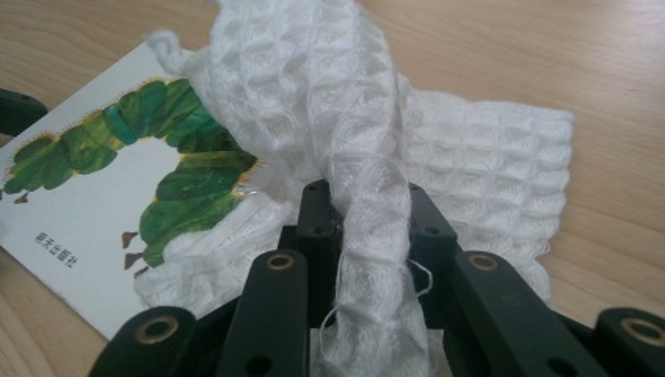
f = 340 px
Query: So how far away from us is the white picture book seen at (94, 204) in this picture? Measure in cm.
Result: 13.8 centimeters
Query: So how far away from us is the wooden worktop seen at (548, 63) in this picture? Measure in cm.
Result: 16.7 centimeters
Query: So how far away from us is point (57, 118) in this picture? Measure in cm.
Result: 17.7 centimeters
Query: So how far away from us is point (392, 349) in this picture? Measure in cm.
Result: 6.6 centimeters
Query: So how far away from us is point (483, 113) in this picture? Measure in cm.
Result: 12.9 centimeters
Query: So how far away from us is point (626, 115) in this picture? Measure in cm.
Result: 14.2 centimeters
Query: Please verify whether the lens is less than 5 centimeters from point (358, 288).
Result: No
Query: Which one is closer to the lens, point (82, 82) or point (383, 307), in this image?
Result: Point (383, 307)
